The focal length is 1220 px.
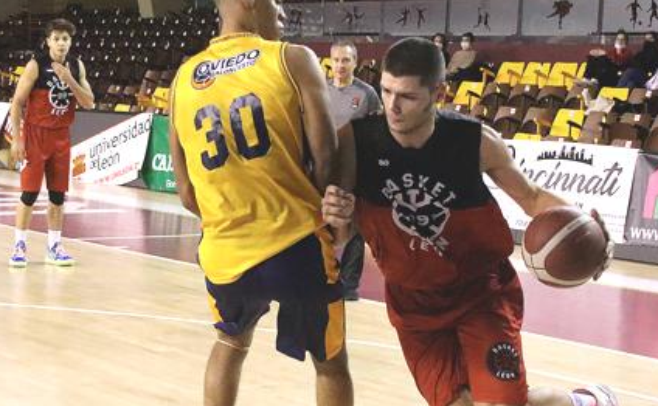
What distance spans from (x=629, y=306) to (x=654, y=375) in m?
2.46

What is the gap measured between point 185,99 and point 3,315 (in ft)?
13.5

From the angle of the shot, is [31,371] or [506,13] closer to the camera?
[31,371]

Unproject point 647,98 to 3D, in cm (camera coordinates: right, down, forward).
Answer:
(407, -134, 1553)

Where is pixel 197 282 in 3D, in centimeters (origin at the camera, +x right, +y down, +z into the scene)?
(-101, 61, 940)

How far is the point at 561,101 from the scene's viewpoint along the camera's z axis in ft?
56.1

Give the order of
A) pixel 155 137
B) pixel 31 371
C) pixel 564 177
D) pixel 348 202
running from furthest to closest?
pixel 155 137, pixel 564 177, pixel 31 371, pixel 348 202

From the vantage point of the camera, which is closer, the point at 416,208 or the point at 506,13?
the point at 416,208

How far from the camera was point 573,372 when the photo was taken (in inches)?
262

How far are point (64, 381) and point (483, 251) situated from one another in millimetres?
2842

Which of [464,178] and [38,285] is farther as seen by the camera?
[38,285]

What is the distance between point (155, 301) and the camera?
8.45m

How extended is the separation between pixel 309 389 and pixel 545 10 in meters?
15.5

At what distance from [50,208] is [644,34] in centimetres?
1150

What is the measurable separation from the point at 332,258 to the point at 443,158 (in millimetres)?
557

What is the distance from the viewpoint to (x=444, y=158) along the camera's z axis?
372 cm

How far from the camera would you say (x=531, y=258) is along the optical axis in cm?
368

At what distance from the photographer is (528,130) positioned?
16022mm

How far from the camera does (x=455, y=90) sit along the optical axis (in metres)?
19.0

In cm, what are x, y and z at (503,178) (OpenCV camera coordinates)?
(54, -7, 379)

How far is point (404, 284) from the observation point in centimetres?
381

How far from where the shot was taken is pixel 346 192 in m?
3.68

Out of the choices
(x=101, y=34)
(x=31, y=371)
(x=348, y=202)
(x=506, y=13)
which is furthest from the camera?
(x=101, y=34)
